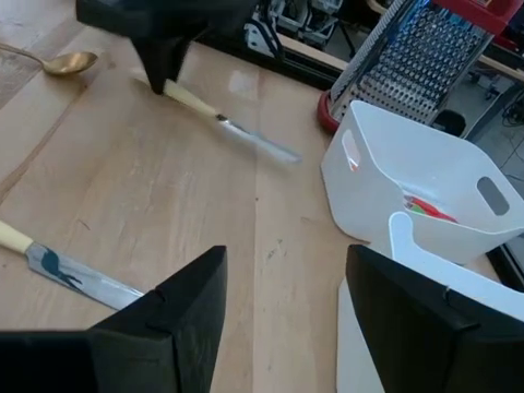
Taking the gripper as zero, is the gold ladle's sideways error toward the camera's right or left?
left

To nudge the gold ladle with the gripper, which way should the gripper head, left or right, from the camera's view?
left

